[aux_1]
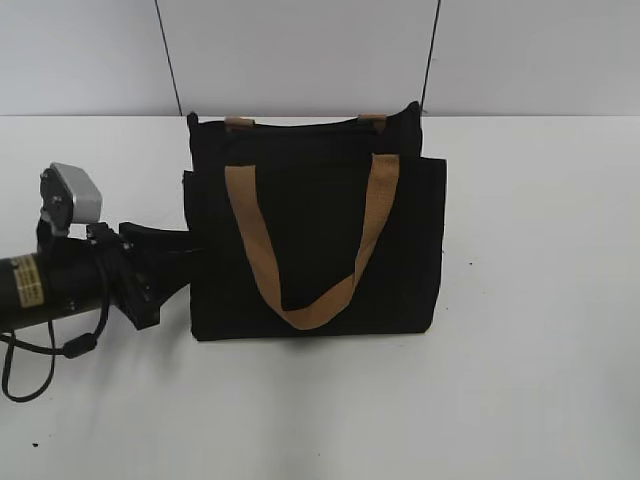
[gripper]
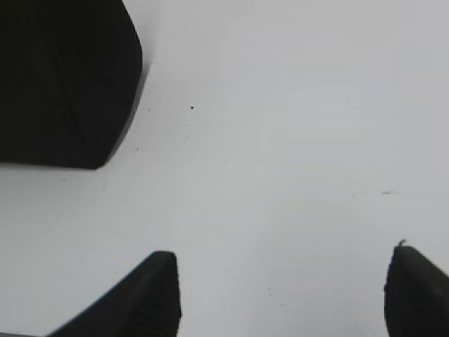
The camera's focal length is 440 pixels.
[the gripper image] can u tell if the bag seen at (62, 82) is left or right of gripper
Pretty sure it's left.
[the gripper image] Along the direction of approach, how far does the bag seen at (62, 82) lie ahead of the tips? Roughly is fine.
0.27 meters from the fingertips.
